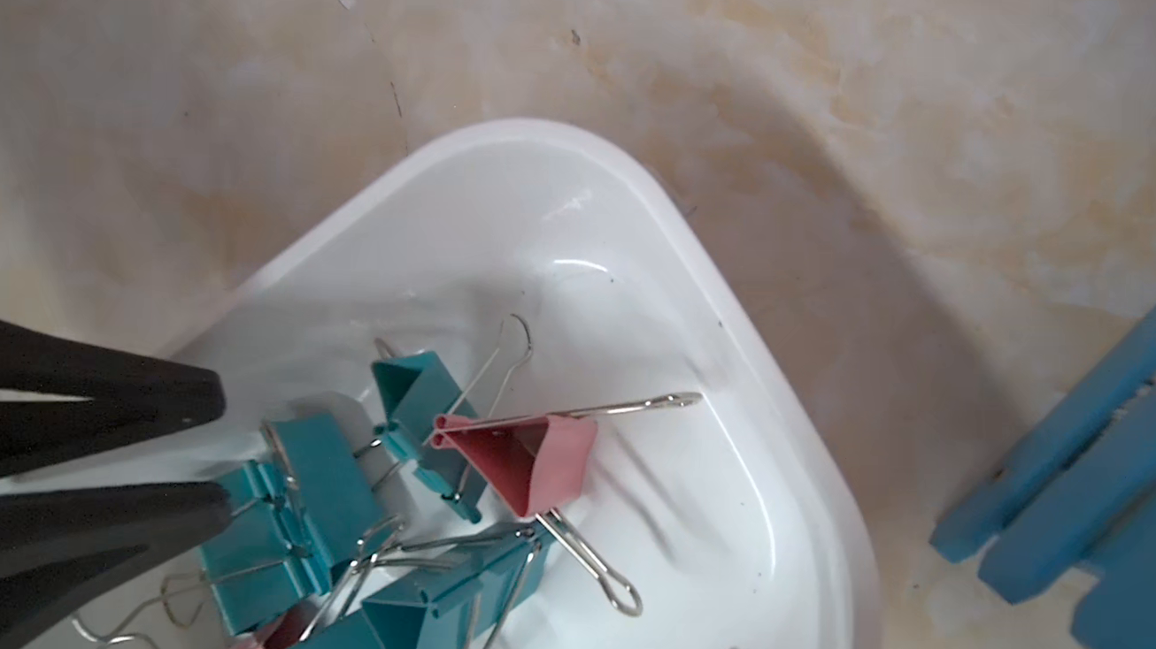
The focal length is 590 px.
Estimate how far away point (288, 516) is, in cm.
21.4
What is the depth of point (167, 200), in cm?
25.3
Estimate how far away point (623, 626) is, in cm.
19.0
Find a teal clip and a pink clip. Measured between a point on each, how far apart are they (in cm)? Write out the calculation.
Teal clip: at (413, 381), depth ≈ 16.6 cm
Pink clip: at (526, 454), depth ≈ 16.3 cm
Offset in the image plane ≈ 3.7 cm
Depth offset = 16.6 - 16.3 = 0.3 cm
Total distance = sqrt(offset in the image plane^2 + depth offset^2) = sqrt(3.7^2 + 0.3^2) = 3.7 cm
